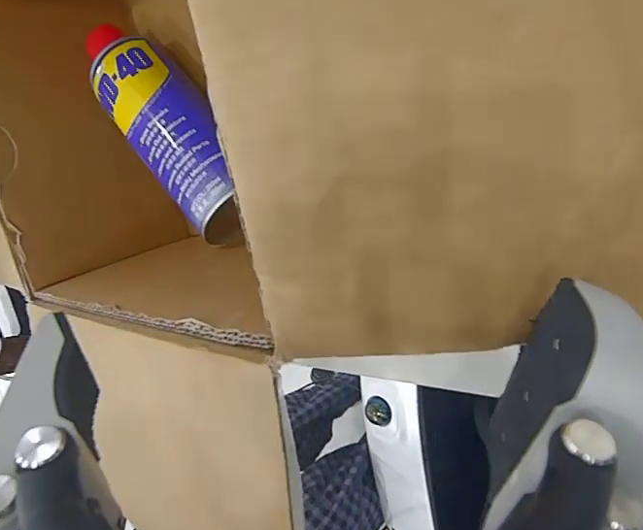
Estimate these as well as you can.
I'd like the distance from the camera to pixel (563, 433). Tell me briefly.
Somewhere near 72 millimeters.
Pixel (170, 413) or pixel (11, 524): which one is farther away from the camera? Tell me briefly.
Probably pixel (170, 413).
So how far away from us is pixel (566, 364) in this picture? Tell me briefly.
85 millimeters or so.
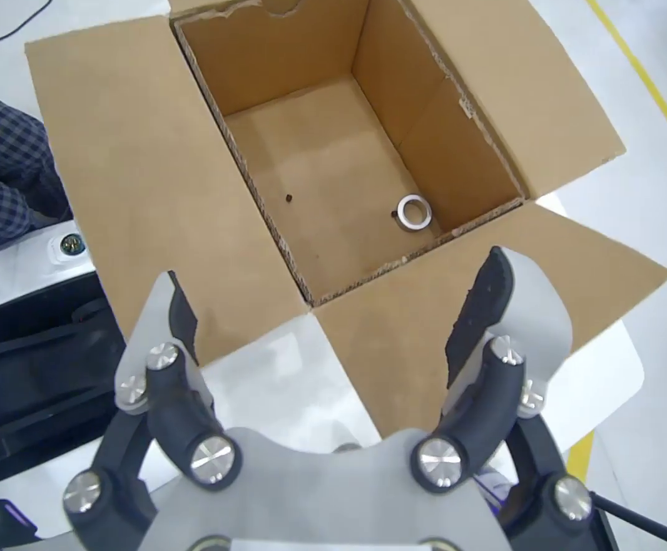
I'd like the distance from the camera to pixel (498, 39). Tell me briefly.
Somewhere near 273 millimeters.
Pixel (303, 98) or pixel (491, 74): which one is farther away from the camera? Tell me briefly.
Probably pixel (303, 98).
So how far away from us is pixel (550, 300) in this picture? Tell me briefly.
82 millimeters or so.
